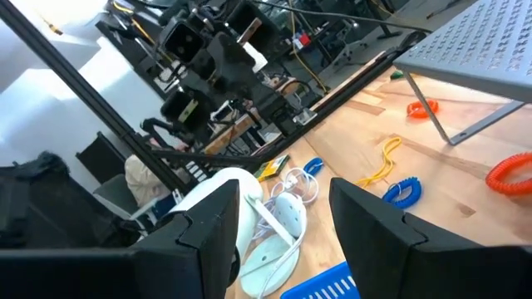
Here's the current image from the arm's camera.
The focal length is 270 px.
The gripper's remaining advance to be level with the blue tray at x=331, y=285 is 9.3 centimeters.
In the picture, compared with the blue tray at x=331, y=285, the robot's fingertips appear higher.
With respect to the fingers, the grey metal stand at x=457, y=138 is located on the right.
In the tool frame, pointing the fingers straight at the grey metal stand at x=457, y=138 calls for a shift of 24.0 centimeters right and 5.4 centimeters down.
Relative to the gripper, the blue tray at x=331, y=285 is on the right.
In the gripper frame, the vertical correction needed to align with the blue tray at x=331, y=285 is 14.9 centimeters down.
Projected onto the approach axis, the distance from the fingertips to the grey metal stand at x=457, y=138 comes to 23.9 centimeters.
